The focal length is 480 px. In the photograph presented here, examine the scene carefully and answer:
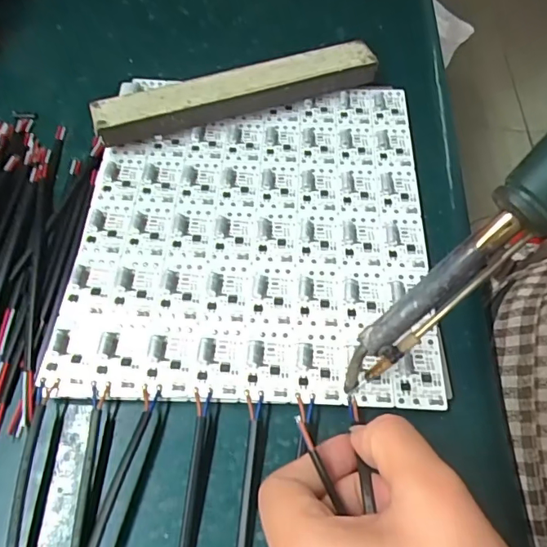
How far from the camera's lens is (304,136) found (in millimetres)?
335

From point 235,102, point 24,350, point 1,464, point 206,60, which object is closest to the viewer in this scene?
point 1,464

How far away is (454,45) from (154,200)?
963mm

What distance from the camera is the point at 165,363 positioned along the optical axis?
0.247m

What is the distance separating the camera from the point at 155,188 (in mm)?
310

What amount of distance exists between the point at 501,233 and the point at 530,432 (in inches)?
5.05

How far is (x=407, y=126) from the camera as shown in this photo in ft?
1.114

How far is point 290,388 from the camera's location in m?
0.242

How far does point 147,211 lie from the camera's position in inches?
11.87

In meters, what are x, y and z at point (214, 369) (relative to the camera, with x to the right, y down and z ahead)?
(-0.030, 0.049, 0.246)

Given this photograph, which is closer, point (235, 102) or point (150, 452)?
point (150, 452)

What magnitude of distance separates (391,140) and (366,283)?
0.389 ft

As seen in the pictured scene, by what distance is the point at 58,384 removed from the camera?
0.240 meters

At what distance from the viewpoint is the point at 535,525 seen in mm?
244

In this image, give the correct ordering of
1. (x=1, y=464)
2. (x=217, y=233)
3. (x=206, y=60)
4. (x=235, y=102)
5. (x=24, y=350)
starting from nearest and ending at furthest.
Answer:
(x=1, y=464) < (x=24, y=350) < (x=217, y=233) < (x=235, y=102) < (x=206, y=60)

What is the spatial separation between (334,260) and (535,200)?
0.117 m

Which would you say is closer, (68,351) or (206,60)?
(68,351)

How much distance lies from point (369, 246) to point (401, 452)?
0.137 meters

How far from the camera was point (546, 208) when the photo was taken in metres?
0.187

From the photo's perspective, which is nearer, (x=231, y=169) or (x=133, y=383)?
(x=133, y=383)

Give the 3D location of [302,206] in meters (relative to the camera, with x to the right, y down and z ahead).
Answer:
(0.018, -0.042, 0.303)

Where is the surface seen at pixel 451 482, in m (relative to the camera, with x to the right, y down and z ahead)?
(0.062, 0.073, 0.167)

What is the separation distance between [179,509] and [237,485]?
29 millimetres
